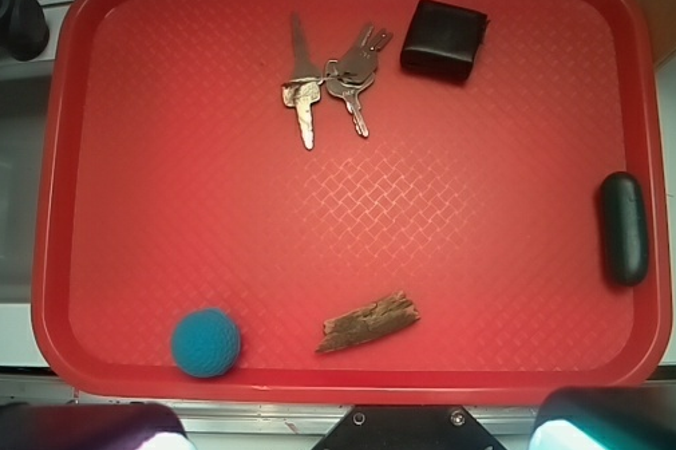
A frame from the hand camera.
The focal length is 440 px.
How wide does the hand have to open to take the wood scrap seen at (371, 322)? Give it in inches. 0.9 inches.
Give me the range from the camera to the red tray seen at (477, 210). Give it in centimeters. 30.9 centimeters.
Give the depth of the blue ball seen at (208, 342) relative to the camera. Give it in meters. 0.279 meters.
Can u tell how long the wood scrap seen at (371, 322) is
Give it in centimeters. 6.7 centimeters.
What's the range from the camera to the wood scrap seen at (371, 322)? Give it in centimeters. 29.5 centimeters.
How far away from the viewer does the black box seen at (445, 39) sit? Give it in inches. 11.9 inches.
